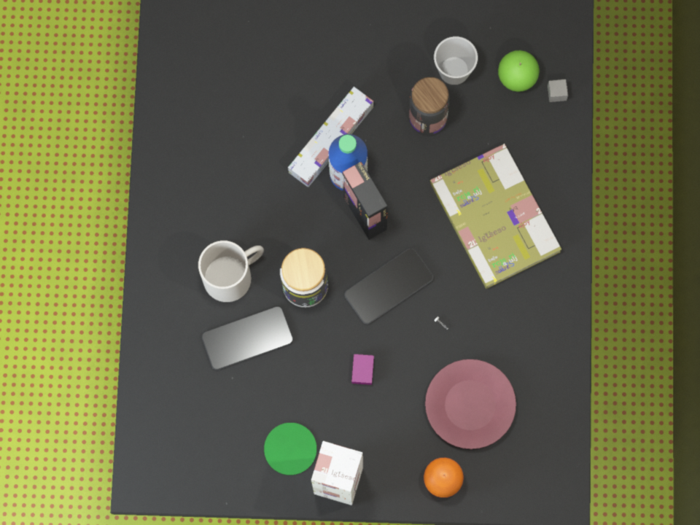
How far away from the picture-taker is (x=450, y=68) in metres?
3.957

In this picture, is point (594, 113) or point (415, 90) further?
point (594, 113)

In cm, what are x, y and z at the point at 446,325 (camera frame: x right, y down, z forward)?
(17.6, 11.5, 384.8)

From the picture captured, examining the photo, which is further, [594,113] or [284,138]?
[594,113]

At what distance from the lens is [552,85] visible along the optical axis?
391.8 cm

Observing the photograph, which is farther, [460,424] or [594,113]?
[594,113]

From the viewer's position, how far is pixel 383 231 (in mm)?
3889

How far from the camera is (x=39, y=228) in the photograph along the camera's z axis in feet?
15.515

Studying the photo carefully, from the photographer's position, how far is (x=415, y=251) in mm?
3874

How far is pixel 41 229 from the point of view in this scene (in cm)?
472.9

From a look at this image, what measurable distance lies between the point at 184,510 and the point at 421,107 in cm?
83.5

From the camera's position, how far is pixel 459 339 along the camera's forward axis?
3.842 m

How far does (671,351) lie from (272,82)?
122.2 centimetres

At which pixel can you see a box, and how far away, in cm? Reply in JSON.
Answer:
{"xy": [337, 472], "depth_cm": 359.3}

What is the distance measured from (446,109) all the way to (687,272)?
34.90 inches

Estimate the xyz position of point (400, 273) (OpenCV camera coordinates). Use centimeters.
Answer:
(9.3, 2.1, 386.3)

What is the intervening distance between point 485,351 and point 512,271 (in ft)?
0.501

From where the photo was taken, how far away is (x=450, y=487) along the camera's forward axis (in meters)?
3.723

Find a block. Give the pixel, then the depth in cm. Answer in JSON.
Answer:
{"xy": [362, 369], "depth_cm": 381.2}
